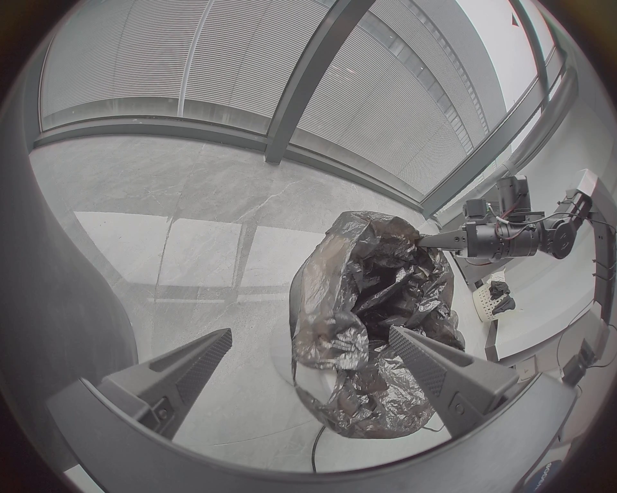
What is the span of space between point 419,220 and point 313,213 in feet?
3.758

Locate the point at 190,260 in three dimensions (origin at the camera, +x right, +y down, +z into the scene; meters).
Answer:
(-0.257, 0.029, 0.317)

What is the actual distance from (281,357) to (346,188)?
801mm

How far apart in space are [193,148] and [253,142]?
9.93 inches

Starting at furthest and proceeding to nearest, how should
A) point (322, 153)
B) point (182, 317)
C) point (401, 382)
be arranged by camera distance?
point (322, 153)
point (182, 317)
point (401, 382)

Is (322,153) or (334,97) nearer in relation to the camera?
(334,97)

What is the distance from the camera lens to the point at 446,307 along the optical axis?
0.182 m

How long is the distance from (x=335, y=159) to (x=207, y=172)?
67.0 cm

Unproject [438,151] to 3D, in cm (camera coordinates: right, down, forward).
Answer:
(93.6, -69.0, 89.8)

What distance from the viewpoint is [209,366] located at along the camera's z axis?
0.063 metres

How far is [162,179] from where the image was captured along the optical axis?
36.7cm

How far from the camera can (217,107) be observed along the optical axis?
505mm

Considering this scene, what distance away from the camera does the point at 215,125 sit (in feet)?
1.826

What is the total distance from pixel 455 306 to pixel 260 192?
1.242 metres

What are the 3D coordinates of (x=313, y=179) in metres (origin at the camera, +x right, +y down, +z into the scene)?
(0.024, -0.311, 0.736)

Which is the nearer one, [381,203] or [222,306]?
[222,306]

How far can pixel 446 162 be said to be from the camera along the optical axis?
3.299 feet

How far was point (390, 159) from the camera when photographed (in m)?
0.921

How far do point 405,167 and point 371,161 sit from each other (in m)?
0.303

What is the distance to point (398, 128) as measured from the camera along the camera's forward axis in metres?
0.734

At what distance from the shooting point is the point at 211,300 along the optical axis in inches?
11.79

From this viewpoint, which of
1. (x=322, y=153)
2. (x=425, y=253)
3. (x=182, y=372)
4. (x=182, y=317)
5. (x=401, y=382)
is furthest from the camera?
(x=322, y=153)

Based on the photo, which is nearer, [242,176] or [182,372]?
[182,372]
